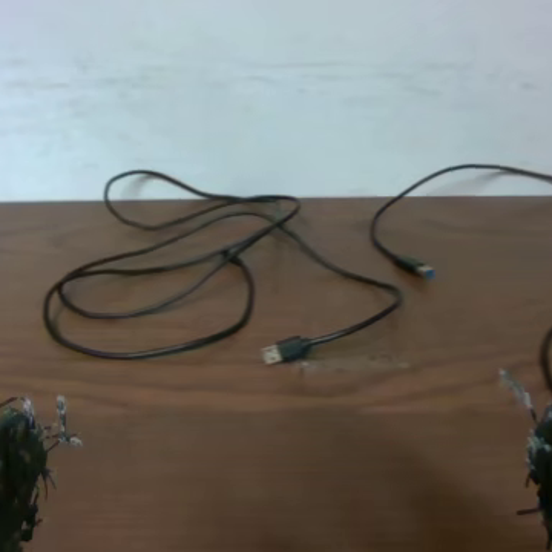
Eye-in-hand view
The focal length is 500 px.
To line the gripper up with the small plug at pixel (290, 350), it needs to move 0.4 inches to the right.
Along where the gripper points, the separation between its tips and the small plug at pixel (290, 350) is 9.0 inches.
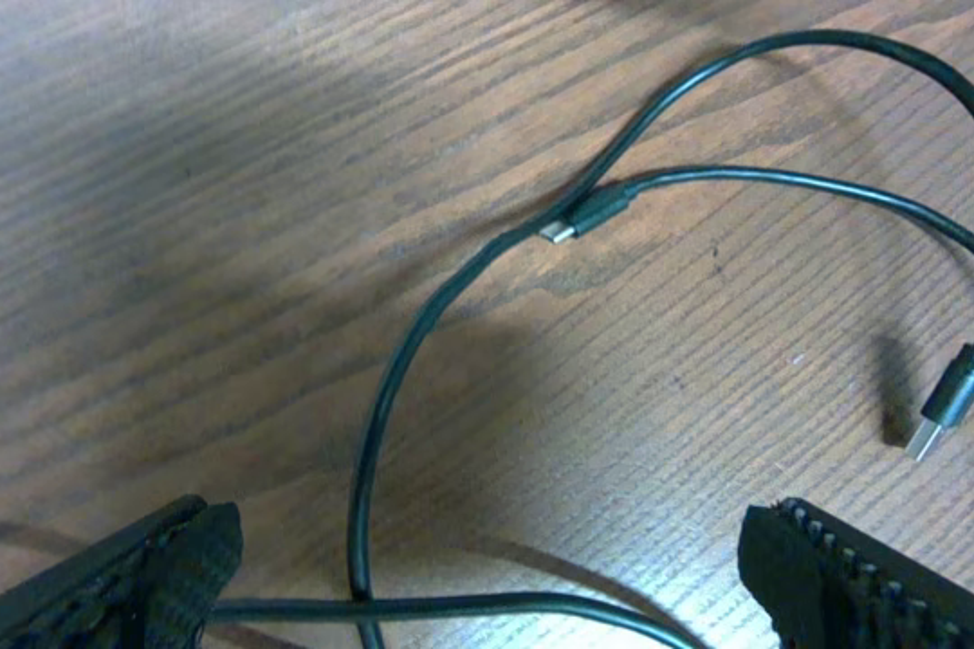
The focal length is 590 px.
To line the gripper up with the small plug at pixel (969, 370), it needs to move 5.2 inches to the right.
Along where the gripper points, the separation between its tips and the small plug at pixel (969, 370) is 2.7 inches.
